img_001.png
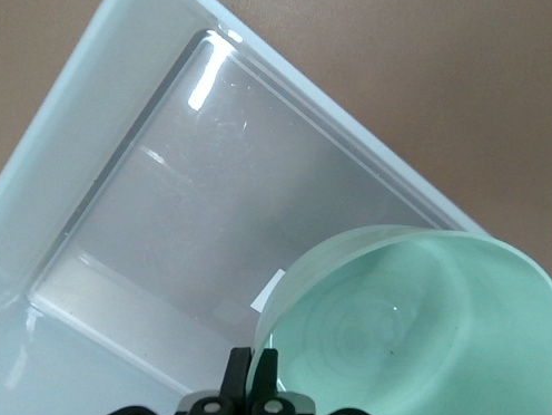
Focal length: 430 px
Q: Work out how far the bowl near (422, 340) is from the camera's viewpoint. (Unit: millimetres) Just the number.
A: 199
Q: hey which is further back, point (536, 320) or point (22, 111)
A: point (22, 111)
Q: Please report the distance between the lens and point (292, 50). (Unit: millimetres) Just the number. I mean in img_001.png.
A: 246
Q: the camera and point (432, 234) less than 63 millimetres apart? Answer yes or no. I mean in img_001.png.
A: No.
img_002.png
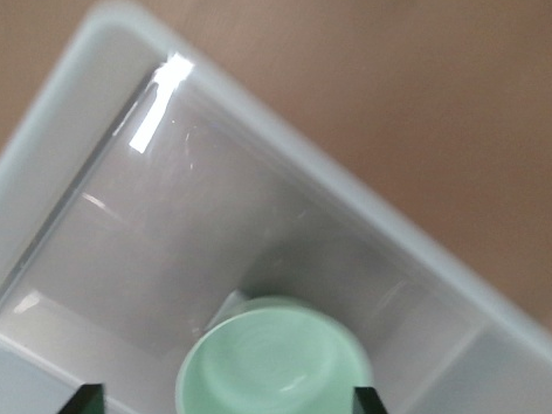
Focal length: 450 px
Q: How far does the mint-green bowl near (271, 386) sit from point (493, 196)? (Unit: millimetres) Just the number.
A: 207
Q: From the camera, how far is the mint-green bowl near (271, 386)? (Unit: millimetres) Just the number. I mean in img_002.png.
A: 330
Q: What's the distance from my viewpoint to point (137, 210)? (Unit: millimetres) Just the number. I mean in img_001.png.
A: 276
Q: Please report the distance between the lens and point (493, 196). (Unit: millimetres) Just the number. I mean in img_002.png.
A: 317
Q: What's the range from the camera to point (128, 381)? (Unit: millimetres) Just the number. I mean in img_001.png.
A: 301
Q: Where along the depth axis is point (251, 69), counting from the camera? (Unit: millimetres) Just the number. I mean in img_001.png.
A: 249
